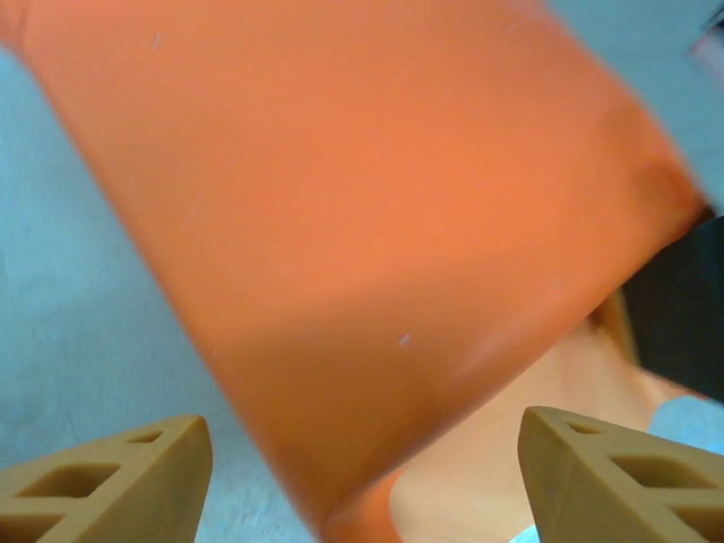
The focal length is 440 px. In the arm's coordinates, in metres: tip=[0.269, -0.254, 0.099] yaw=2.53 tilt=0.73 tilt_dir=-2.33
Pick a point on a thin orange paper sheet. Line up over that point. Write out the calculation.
Thin orange paper sheet: pixel (378, 198)
Where the gripper would land: (357, 428)
Gap right in the picture ≈ 0.005 m
Gap up in the picture ≈ 0.061 m
Picture right, in the arm's axes = (cos(yaw), sin(yaw)) = (cos(2.53), sin(2.53)) = (-0.819, 0.574)
Picture up, in the arm's axes = (-sin(yaw), cos(yaw)) = (-0.574, -0.819)
Move = gap right · picture right + gap up · picture up = 0.005 · (-0.819, 0.574) + 0.061 · (-0.574, -0.819) = (-0.039, -0.047) m
Goal = tip + move = (0.269, -0.254) + (-0.039, -0.047) = (0.230, -0.301) m
Distance to move = √((-0.039)² + (-0.047)²) = 0.061 m
Lined up already (within 0.02 m)? 0.061 ≥ 0.02, so no
